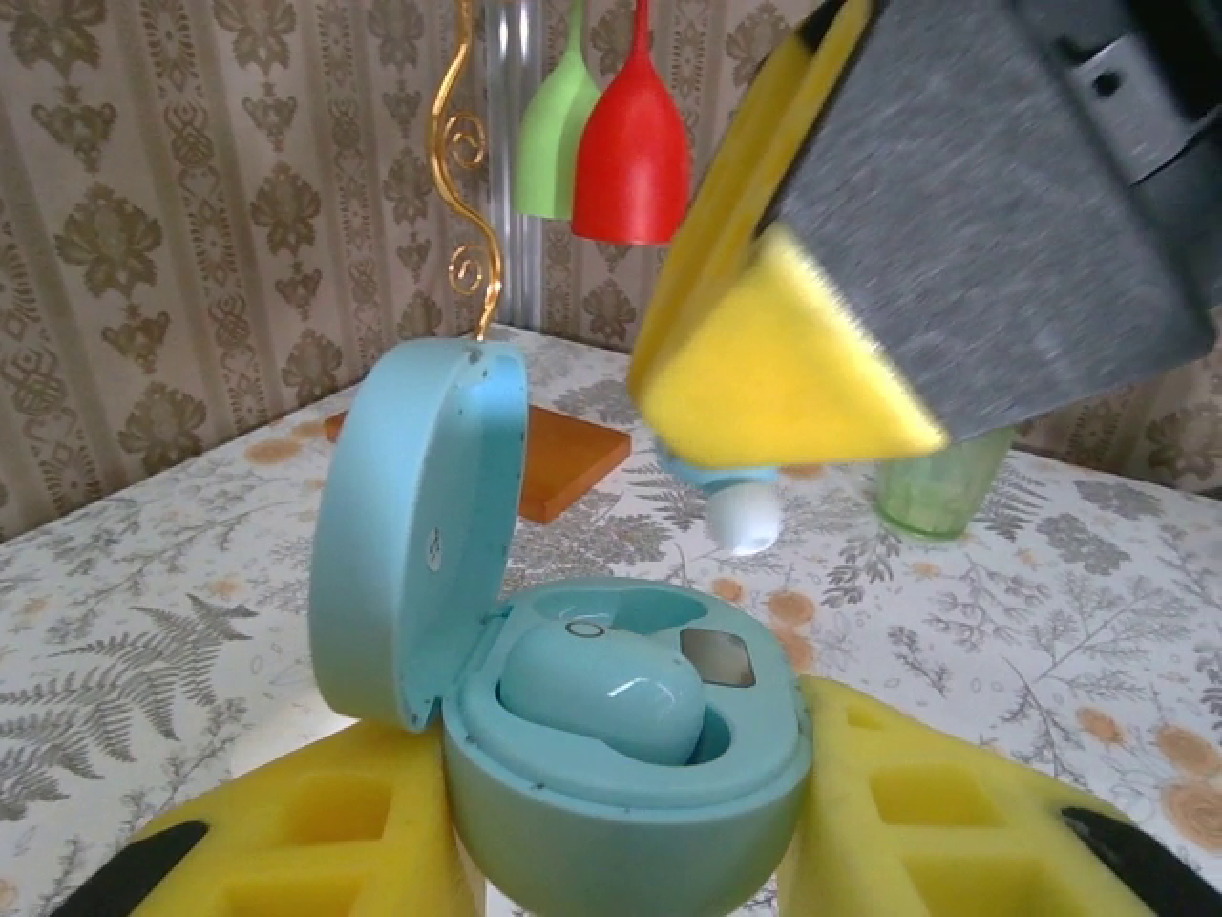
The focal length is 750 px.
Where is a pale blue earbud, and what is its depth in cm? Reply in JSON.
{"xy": [592, 679], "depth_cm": 7.2}
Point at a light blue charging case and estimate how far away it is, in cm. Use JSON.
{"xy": [583, 830], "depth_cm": 6.2}
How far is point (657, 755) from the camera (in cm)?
7.0
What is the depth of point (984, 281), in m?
0.083
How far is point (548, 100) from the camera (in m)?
0.539
